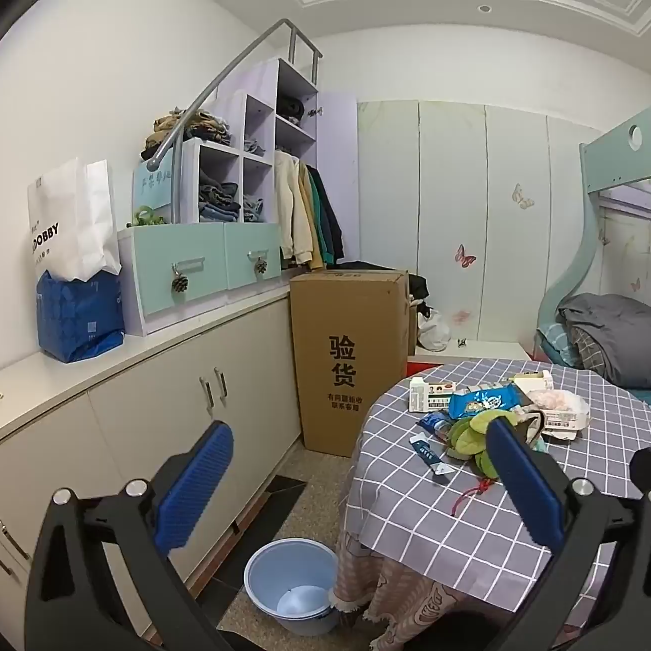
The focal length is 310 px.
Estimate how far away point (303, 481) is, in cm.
121.2
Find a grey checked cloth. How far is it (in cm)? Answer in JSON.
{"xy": [481, 552], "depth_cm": 22.0}
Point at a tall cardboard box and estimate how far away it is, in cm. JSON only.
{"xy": [348, 317], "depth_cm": 117.4}
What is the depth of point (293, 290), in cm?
119.8
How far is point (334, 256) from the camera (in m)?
1.472
